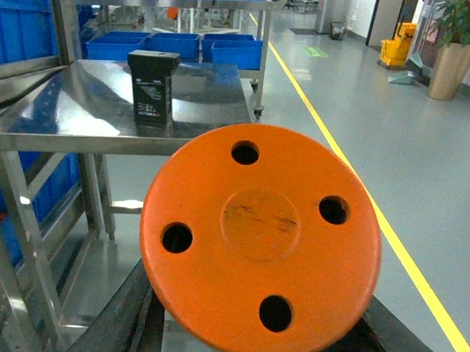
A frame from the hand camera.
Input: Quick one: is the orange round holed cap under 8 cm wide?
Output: Yes.
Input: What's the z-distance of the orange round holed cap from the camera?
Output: 6.5 cm.
